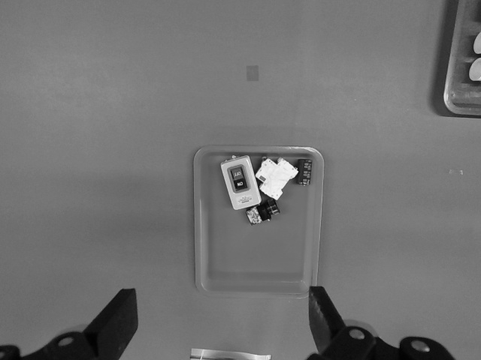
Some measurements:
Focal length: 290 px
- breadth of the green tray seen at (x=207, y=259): 10.6 in
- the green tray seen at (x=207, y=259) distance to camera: 25.5 in
